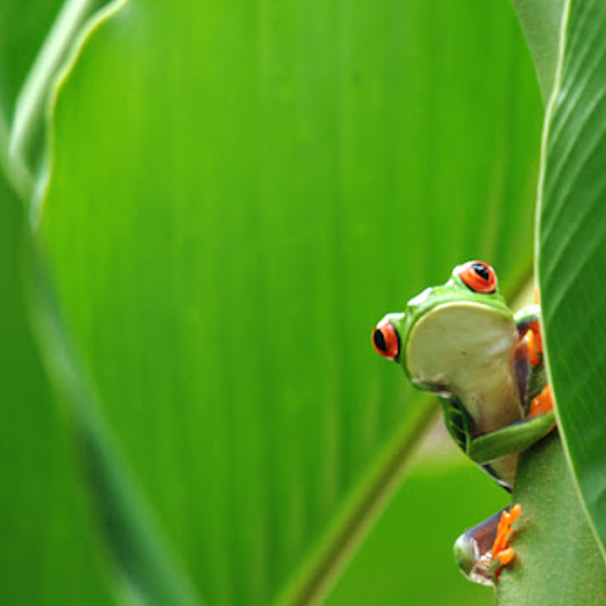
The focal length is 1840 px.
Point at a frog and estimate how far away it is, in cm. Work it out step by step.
Location: (478, 388)
Edge pixels: (456, 268), (507, 565)
Size in pixels = sqrt((507 - 456)^2 + (565 - 268)^2) = 301 px
Physical size ≈ 4.8 cm
Depth = focal length * physical size / size in pixels = 1840 * 4.8 / 301 = 29.3 cm
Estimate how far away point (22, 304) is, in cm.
22.6
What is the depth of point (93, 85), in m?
0.39
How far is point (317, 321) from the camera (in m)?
0.40
